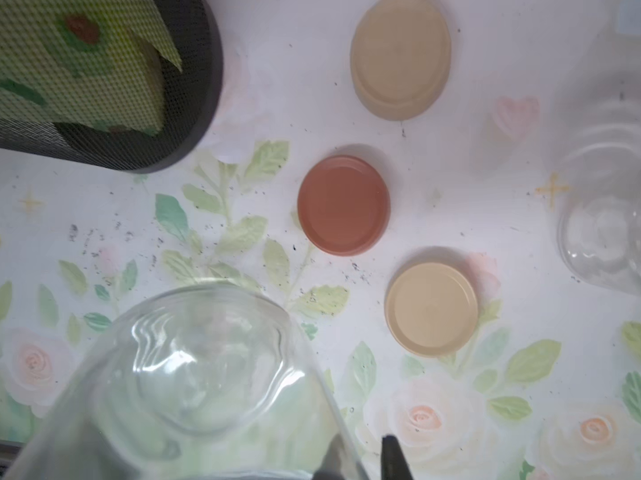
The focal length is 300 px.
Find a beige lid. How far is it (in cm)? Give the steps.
Location: (403, 44)
Endpoints: (350, 59), (450, 59)
Apparent span = 450 − 350 = 100 px
Physical span ≈ 8.9 cm
Depth = focal length × physical span ÷ apparent span = 300 × 8.9 ÷ 100 = 26.7 cm
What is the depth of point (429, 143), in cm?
27.3
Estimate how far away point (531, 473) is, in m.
0.295
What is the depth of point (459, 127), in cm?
26.8
